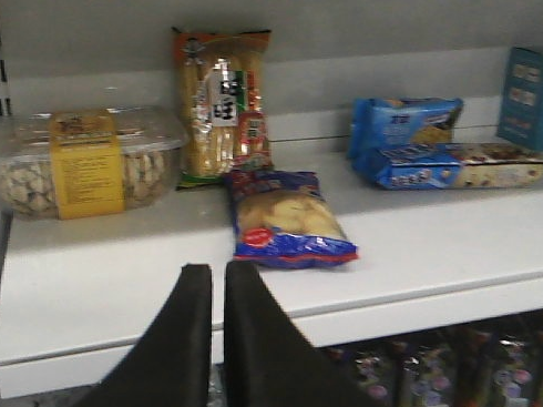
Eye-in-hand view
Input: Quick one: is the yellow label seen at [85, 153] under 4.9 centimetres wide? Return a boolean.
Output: False
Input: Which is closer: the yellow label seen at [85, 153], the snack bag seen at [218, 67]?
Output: the yellow label
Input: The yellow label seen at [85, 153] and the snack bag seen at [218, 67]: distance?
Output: approx 0.213 metres
